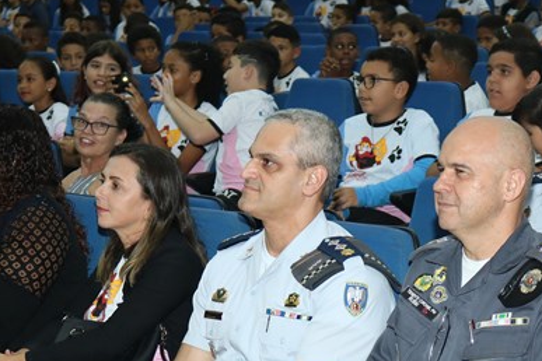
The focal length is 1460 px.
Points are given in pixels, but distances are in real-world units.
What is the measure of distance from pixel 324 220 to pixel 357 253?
16 cm

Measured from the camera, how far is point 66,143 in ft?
19.3

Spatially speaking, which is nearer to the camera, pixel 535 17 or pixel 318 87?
pixel 318 87

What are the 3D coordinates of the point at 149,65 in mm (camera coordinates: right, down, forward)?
(-674, -638, 8122)

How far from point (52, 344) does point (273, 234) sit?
59 centimetres

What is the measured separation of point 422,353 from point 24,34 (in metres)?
8.32

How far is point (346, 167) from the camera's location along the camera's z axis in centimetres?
535

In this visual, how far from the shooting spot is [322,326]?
283 centimetres

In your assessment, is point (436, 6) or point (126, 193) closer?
point (126, 193)

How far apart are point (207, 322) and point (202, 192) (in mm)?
2645

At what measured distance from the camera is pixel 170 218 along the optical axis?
3302 mm

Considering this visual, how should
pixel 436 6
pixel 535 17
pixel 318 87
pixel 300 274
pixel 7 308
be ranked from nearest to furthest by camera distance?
pixel 300 274 < pixel 7 308 < pixel 318 87 < pixel 535 17 < pixel 436 6

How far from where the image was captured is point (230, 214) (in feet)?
11.3

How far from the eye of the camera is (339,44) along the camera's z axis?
26.1 ft

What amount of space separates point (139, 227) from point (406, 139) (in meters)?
2.03

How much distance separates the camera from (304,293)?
2894 mm

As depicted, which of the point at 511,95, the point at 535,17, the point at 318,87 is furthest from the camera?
the point at 535,17

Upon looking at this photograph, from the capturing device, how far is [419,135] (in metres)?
5.16

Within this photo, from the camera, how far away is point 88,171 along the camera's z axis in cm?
464

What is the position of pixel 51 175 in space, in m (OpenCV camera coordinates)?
(-0.54, -0.01, 3.63)

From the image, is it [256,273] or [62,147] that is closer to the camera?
[256,273]

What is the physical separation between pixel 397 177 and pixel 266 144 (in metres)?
2.09

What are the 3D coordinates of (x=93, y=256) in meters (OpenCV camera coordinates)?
(-0.45, 0.20, 3.73)
